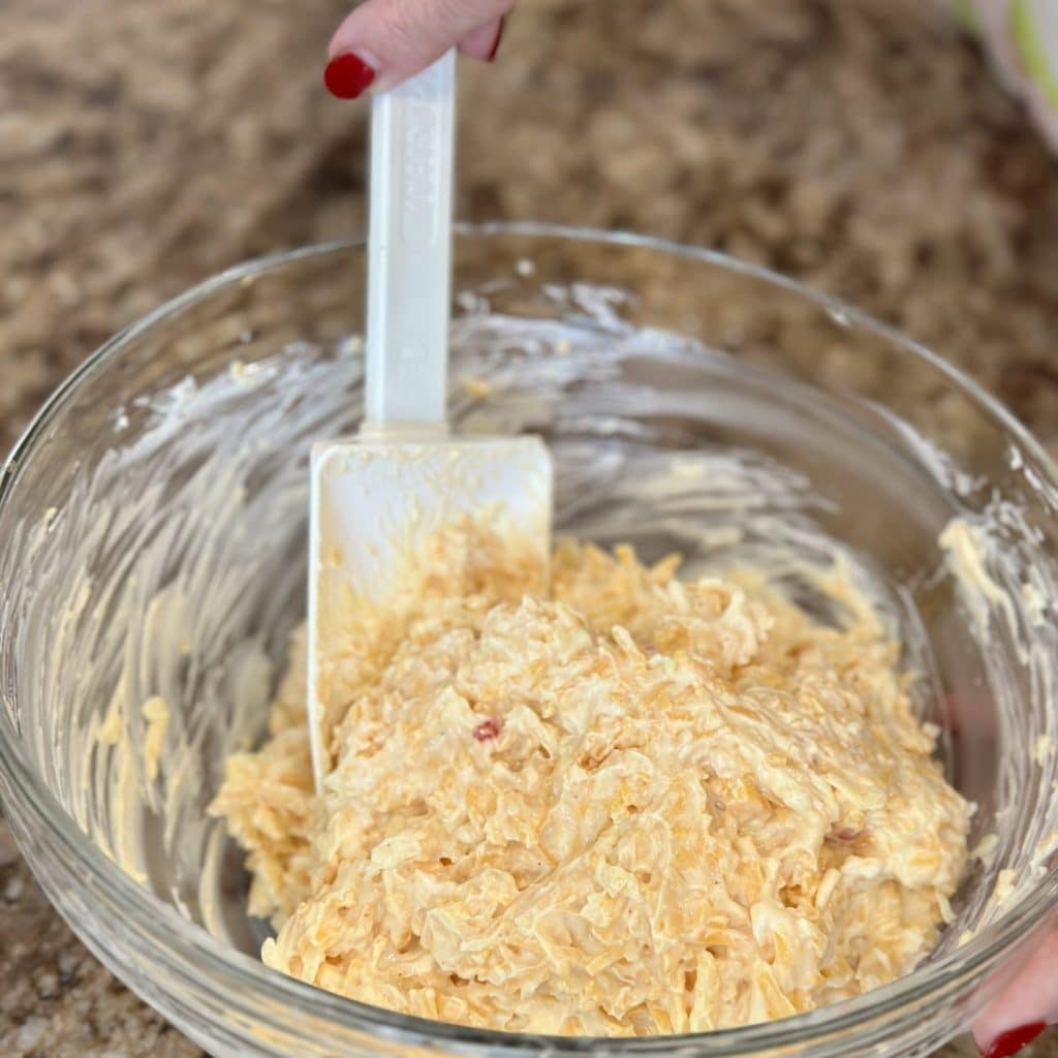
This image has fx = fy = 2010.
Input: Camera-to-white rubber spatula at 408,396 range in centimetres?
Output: 50.0
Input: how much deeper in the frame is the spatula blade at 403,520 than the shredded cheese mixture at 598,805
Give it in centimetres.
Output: 6.6
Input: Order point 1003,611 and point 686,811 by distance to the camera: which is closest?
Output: point 686,811
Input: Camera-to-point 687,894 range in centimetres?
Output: 42.4
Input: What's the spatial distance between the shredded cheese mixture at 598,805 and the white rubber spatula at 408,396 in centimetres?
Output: 12.1
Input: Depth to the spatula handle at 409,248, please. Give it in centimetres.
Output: 48.5
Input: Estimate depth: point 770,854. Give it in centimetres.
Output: 43.7
